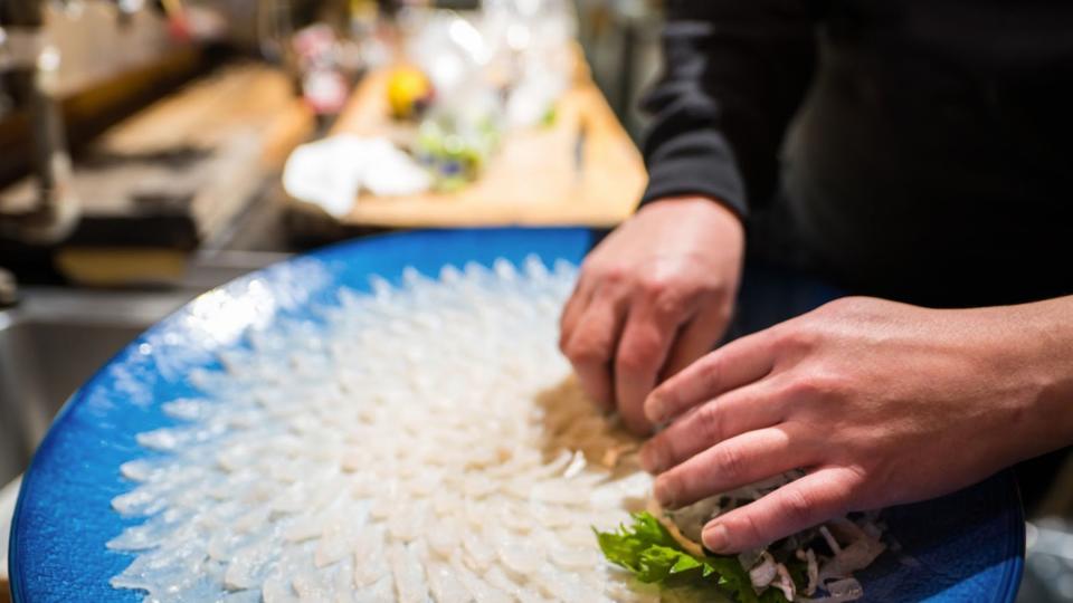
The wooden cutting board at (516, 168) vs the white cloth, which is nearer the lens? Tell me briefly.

Should be the white cloth.

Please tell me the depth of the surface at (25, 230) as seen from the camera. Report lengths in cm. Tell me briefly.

Maybe 80.8 centimeters.

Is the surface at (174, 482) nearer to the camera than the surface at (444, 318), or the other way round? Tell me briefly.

The surface at (174, 482) is the nearer one.

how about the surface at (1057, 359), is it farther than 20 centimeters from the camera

yep

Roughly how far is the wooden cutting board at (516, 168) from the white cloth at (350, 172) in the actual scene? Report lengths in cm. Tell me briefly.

Just about 24.7 centimeters.

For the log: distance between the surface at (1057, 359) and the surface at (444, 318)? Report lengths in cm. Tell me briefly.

34.0 centimeters or so.

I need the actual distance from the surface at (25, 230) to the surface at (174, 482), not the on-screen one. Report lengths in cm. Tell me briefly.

Straight line: 43.1 centimeters.

